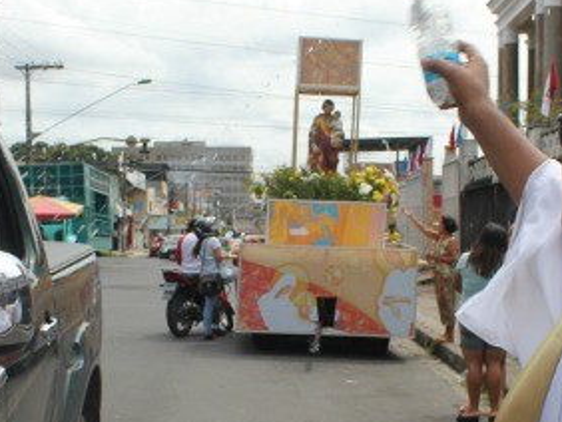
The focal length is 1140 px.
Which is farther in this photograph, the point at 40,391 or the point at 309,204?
the point at 309,204

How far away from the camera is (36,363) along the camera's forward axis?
3.42 m

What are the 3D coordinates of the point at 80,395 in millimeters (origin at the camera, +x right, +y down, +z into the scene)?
(-762, 701, 4289)

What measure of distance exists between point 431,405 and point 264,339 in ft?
15.7

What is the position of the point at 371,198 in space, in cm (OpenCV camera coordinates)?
(123, -17, 1567)

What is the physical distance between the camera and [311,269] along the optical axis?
13.5 m

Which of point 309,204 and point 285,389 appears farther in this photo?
point 309,204

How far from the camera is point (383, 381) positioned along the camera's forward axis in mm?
11869

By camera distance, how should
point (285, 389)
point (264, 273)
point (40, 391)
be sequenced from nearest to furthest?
point (40, 391), point (285, 389), point (264, 273)

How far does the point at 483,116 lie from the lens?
2389 millimetres

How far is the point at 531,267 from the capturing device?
7.28 feet

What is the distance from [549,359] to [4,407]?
73.0 inches

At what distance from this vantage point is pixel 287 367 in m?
12.7

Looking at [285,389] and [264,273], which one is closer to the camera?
[285,389]

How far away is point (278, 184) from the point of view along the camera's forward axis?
52.8 feet

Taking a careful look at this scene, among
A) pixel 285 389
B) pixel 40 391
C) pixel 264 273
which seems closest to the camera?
pixel 40 391

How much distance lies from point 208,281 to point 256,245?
6.46 feet

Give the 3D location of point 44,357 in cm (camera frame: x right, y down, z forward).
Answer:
(-75, 46, 357)

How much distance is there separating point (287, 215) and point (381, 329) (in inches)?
85.1

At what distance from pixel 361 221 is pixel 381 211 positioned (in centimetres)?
33

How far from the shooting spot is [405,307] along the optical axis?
44.0 ft

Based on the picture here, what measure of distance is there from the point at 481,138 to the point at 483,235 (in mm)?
6797

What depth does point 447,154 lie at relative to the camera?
2959cm
